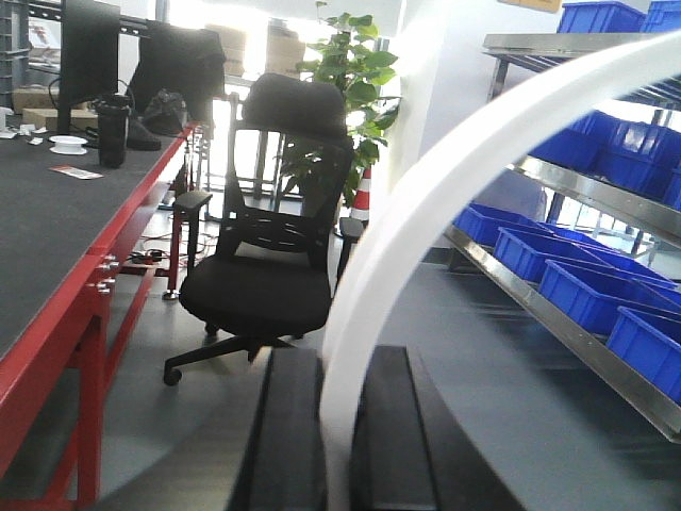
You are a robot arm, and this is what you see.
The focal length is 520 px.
the surface at (374, 285) depth from viewpoint (metres)	0.08
the long white curved PVC pipe at (410, 213) observed depth (metres)	0.08
closer to viewer the surface at (642, 355) vs the surface at (167, 345)	surface at (642, 355)
